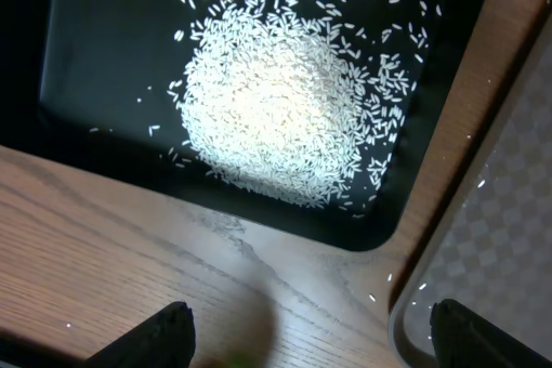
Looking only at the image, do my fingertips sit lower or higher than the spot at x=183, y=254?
Lower.
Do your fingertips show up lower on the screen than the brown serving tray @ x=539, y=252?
Yes.
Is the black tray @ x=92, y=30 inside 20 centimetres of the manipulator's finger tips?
No.
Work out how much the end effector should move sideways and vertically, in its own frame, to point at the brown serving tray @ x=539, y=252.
Right 17.3 centimetres, then down 8.2 centimetres.
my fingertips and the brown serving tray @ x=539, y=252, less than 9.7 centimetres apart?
No.
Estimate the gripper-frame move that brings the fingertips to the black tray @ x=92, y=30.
Left 14.6 centimetres, then up 6.9 centimetres, then forward 18.8 centimetres.
